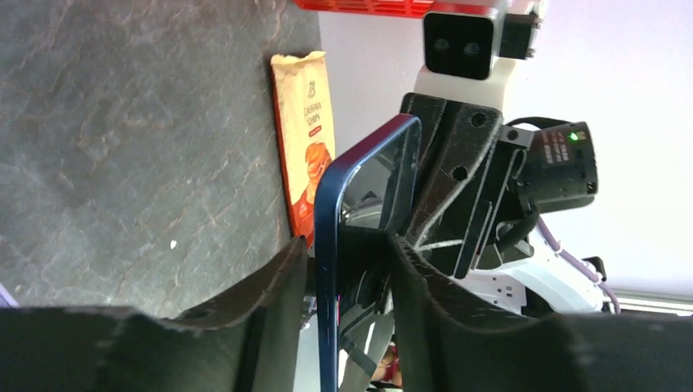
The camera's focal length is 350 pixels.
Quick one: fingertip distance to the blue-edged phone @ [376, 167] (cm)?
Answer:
The blue-edged phone @ [376, 167] is 4.5 cm away.
